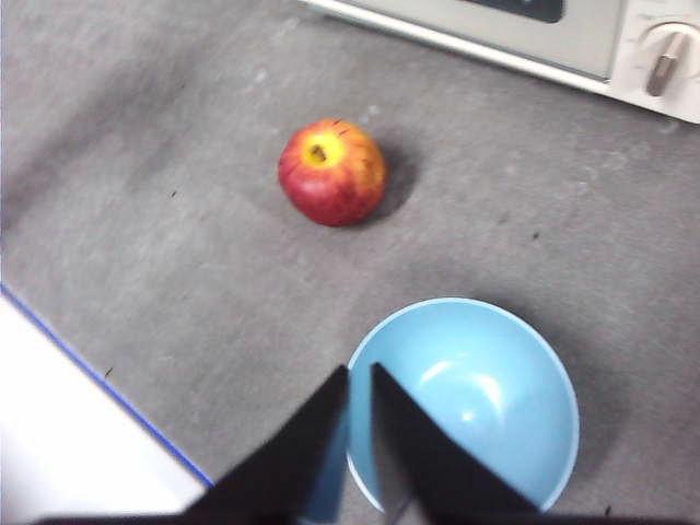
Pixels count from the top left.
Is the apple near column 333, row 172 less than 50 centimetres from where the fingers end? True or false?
true
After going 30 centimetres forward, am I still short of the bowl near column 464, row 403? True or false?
false
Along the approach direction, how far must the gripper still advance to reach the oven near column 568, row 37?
9 inches
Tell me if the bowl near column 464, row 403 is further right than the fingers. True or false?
true
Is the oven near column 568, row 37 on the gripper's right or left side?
right
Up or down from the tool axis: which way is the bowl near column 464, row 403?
down
